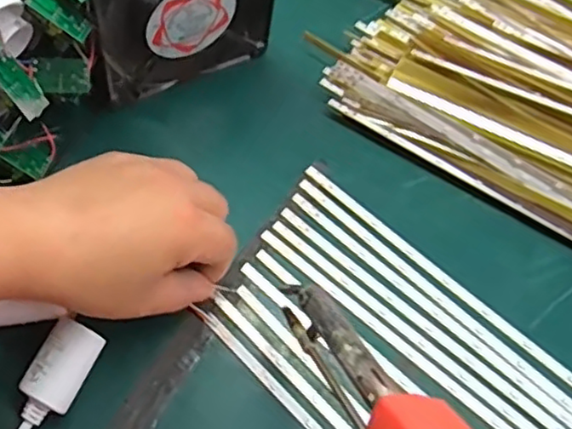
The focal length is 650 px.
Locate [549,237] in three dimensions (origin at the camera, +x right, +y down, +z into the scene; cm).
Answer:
(15.0, 1.2, 43.2)

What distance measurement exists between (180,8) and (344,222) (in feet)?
0.534

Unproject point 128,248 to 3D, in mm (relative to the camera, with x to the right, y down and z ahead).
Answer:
(-73, 16, 293)

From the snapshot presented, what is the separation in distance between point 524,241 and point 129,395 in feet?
0.814

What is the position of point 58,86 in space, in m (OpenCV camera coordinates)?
(-0.141, -0.079, 0.381)

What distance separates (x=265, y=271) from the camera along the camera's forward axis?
1.271 feet

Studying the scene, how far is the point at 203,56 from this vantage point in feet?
1.462

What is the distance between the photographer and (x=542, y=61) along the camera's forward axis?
1.414 feet

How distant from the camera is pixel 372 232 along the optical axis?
41.0 centimetres

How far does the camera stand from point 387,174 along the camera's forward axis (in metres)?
0.434

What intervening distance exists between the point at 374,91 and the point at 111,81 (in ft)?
0.550

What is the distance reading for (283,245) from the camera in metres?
0.396

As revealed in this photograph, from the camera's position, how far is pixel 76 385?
0.327 m

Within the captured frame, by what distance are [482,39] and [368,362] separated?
0.836 feet

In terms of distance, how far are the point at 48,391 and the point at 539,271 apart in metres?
0.284

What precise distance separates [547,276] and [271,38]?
0.753 ft

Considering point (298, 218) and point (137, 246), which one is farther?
point (298, 218)

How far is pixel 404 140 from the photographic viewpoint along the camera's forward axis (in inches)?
17.32

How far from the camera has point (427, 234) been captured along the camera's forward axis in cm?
41.6
